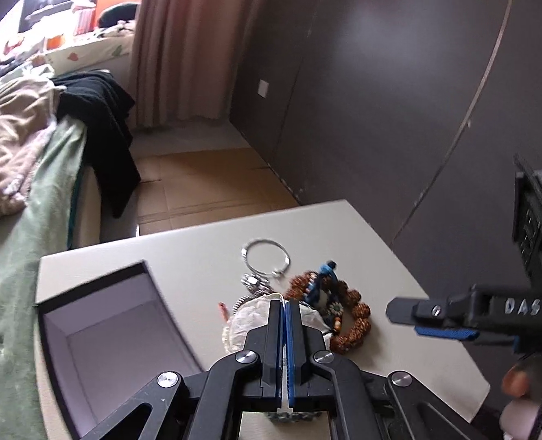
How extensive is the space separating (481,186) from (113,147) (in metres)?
1.092

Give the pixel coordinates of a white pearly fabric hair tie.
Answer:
(246, 319)

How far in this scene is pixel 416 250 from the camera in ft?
2.058

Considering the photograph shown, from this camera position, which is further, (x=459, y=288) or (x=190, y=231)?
(x=459, y=288)

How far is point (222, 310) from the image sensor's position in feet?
0.714

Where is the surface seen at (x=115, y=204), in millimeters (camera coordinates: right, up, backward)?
(-610, 74, -848)

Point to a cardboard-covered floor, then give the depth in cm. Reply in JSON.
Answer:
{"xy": [198, 187], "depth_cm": 107.2}

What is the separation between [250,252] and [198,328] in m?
0.106

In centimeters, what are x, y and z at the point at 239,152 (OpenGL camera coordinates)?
(-17.9, 38.5, -137.7)

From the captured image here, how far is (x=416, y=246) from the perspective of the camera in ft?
2.047

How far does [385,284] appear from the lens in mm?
276

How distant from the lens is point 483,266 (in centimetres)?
44.0

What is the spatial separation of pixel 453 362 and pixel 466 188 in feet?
1.472

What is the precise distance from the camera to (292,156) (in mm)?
1107

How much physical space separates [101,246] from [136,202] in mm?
793

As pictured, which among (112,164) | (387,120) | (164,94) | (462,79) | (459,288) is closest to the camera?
(462,79)

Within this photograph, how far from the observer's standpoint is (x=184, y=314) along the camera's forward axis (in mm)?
205

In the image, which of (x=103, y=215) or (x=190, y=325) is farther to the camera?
(x=103, y=215)

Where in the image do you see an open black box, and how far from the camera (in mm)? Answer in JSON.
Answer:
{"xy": [117, 333], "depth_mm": 170}

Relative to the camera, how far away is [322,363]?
0.230 ft
